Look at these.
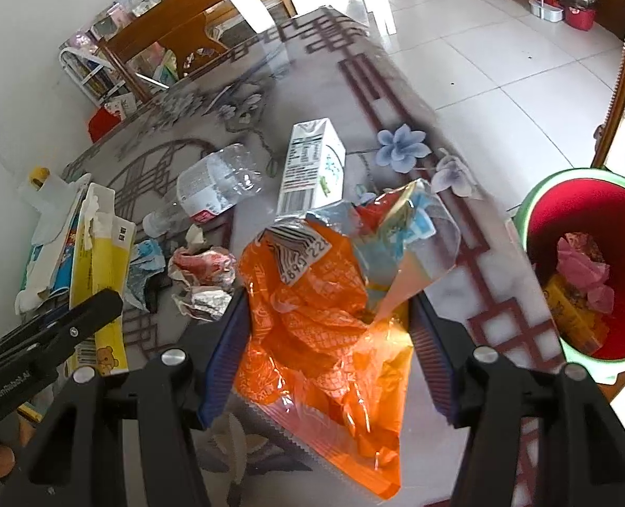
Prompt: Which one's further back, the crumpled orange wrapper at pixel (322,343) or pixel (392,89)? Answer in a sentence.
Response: Ranking the crumpled orange wrapper at pixel (322,343) and pixel (392,89) by depth, the farther comes out as pixel (392,89).

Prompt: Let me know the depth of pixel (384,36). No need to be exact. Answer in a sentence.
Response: The distance between the lens and pixel (384,36) is 66 inches.

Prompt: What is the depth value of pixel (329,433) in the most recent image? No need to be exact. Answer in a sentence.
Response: In camera coordinates, pixel (329,433) in the most recent image has a depth of 4 inches.

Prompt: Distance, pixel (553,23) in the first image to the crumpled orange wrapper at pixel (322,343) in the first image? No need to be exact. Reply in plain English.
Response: Straight-line distance, pixel (553,23) in the first image to the crumpled orange wrapper at pixel (322,343) in the first image: 91 inches.

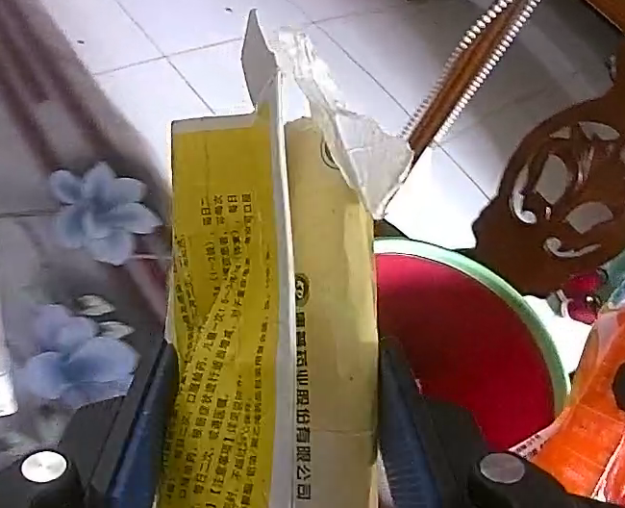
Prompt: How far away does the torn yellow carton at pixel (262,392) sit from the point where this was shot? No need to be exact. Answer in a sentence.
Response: The camera is separated from the torn yellow carton at pixel (262,392) by 4 inches.

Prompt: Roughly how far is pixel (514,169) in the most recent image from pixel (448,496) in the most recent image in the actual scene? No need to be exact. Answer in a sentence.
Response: The direct distance between pixel (514,169) in the most recent image and pixel (448,496) in the most recent image works out to 23 inches.

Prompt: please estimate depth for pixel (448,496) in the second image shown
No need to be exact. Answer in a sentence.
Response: Relative to the camera, pixel (448,496) in the second image shown sits at a depth of 3 inches.

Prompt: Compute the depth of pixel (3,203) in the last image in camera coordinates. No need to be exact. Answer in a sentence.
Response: Pixel (3,203) in the last image sits 11 inches from the camera.

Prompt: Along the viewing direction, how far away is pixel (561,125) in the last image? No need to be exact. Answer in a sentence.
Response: The image puts pixel (561,125) in the last image at a depth of 22 inches.

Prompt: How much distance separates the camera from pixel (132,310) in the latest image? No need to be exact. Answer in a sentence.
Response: Pixel (132,310) in the latest image has a depth from the camera of 11 inches.

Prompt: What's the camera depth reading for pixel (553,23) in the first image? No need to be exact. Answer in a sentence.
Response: The estimated depth of pixel (553,23) in the first image from the camera is 47 inches.

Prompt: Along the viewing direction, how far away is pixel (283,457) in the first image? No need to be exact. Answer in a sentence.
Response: From the lens, pixel (283,457) in the first image is about 9 inches away.

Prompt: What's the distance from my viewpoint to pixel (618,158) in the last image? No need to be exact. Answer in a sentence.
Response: Relative to the camera, pixel (618,158) in the last image sits at a depth of 22 inches.

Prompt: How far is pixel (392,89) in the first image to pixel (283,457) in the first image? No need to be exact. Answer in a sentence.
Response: As the crow flies, pixel (392,89) in the first image to pixel (283,457) in the first image is 16 inches.

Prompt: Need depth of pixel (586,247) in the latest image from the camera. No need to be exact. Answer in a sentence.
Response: Pixel (586,247) in the latest image has a depth from the camera of 24 inches.

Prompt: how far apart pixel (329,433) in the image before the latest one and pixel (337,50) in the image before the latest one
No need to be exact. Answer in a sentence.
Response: The direct distance between pixel (329,433) in the image before the latest one and pixel (337,50) in the image before the latest one works out to 20 inches.

